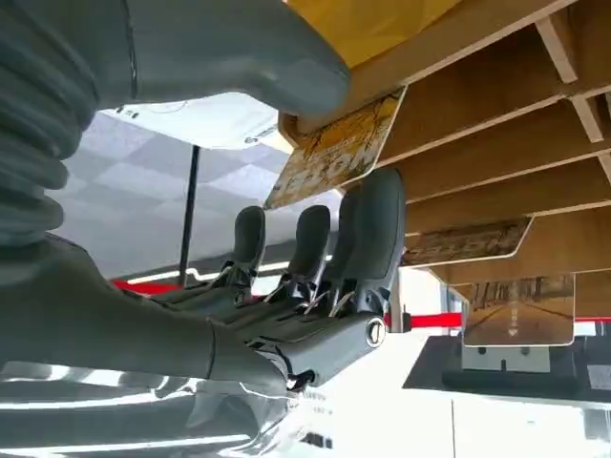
**Question:** I need the depth offset of point (579, 391) relative to point (547, 190), please. No need to be exact.
**Answer:** roughly 28 inches

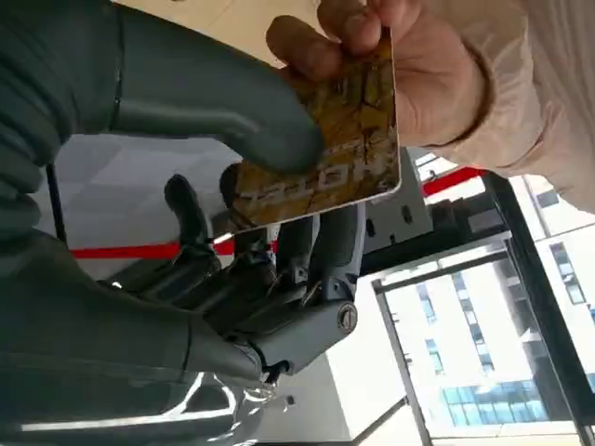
**Question:** I need the depth offset of point (540, 206) relative to point (122, 151), please. No need to be exact.
**Answer:** roughly 25 inches

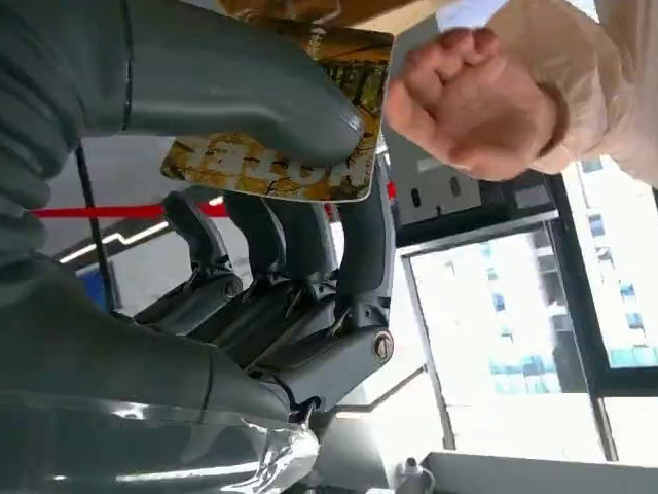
**Question:** I need the depth offset of point (445, 393) relative to point (413, 195), please. No need to be exact.
**Answer:** roughly 103 inches

